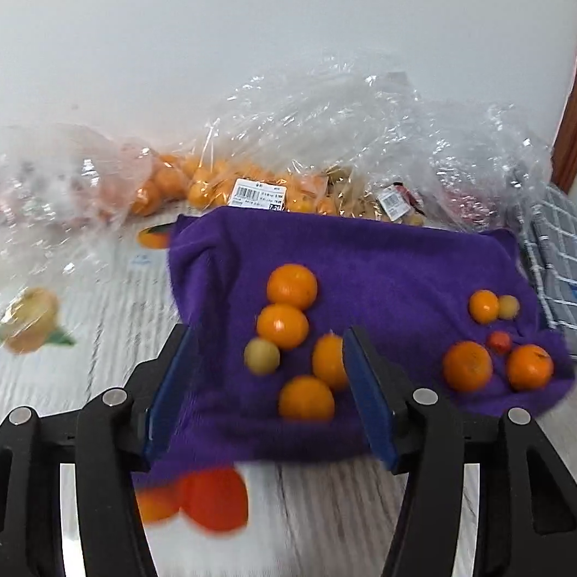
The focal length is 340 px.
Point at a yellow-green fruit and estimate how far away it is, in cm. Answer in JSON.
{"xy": [261, 354], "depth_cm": 21.6}
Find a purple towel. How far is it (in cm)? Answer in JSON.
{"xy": [400, 282], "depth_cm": 31.3}
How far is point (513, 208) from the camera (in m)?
0.36
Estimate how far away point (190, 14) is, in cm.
32.3
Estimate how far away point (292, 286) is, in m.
0.26
